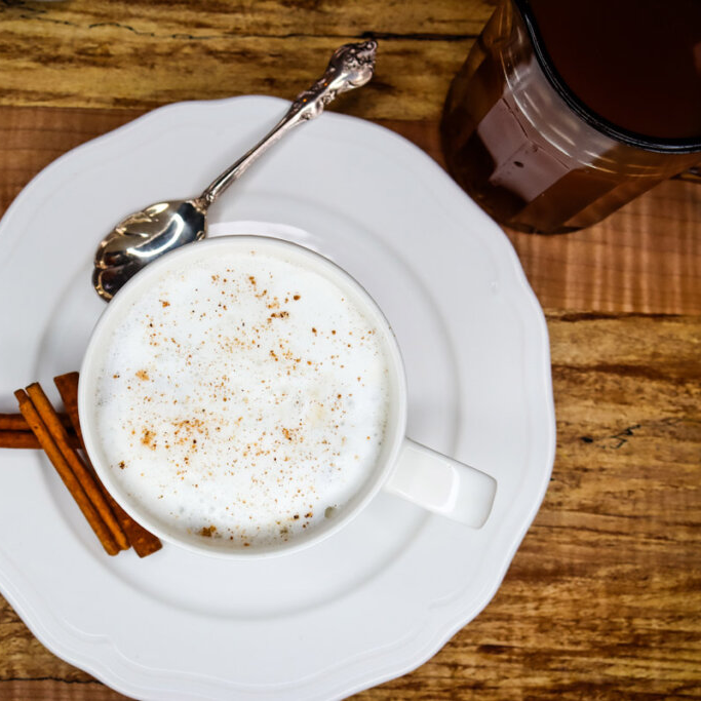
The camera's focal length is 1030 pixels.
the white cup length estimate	118 mm
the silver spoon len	110 mm
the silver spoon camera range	306 mm
